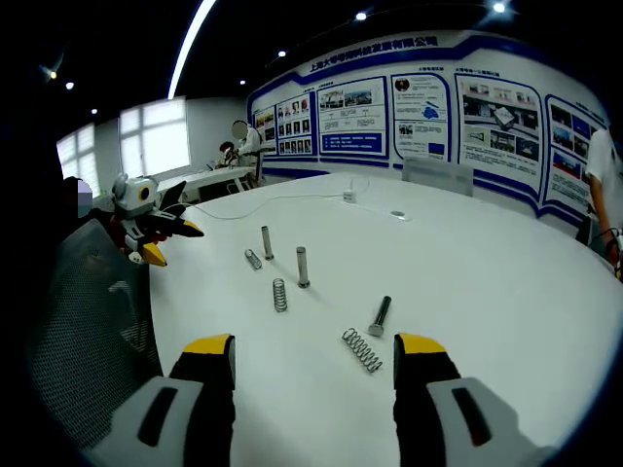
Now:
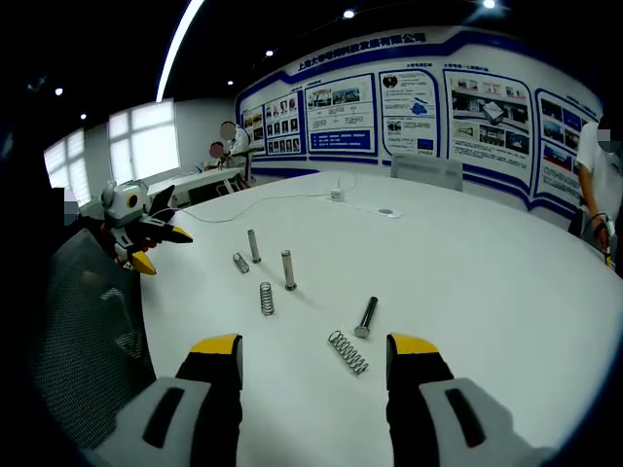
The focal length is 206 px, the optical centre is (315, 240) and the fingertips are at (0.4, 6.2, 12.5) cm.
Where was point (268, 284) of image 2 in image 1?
[281, 281]
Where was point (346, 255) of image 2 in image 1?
[358, 255]
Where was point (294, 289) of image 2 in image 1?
[307, 286]
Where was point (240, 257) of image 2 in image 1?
[253, 253]
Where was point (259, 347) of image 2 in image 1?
[269, 344]
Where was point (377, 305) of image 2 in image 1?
[390, 304]
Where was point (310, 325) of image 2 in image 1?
[322, 322]
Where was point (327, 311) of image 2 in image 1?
[340, 310]
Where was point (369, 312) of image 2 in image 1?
[383, 311]
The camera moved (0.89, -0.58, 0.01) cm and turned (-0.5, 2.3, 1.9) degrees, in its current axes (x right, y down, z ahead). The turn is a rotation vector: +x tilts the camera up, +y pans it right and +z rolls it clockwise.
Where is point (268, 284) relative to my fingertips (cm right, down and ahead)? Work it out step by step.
Same point in image 1: (281, 281)
Lens distortion: small
Without the rotation = (281, 281) rotated by (0.5, -2.3, -1.9) degrees = (274, 281)
Parallax in x = 274 - 268 = 6 px, too small to triangulate
Depth ≈ 27.2 cm
Right of the camera ≈ -6.5 cm
Down from the camera ≈ 6.0 cm
From the fingertips = (right, down, depth) - fingertips = (-6.5, 6.0, 27.2) - (0.4, 6.2, 12.5) = (-6.9, -0.2, 14.7) cm
Between the fingers? no
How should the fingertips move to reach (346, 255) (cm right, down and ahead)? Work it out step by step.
Same point in image 1: (358, 255)
Lens distortion: small
Without the rotation = (358, 255) rotated by (0.5, -2.3, -1.9) degrees = (350, 252)
Parallax in x = 350 - 346 = 4 px, too small to triangulate
Depth ≈ 35.3 cm
Right of the camera = (x - centre x) · depth / focal length = (346 - 315) · 35.3 / 206 = 5.3 cm
Down from the camera = (y - centre y) · depth / focal length = (255 - 240) · 35.3 / 206 = 2.6 cm
From the fingertips = (right, down, depth) - fingertips = (5.3, 2.6, 35.3) - (0.4, 6.2, 12.5) = (4.9, -3.6, 22.8) cm
Between the fingers? no
